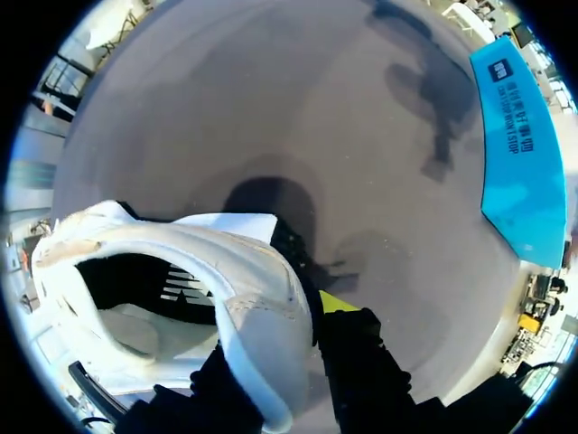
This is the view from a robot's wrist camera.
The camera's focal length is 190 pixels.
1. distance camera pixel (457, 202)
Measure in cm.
Depth: 16.0 cm.
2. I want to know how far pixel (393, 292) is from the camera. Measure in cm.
Approximately 15.8 cm.
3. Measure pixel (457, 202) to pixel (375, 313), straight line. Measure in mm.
My estimate is 150 mm.
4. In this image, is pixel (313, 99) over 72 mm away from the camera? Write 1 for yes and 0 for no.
1
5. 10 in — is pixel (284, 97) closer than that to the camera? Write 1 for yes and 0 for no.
1
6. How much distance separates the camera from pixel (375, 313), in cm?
15.8 cm.
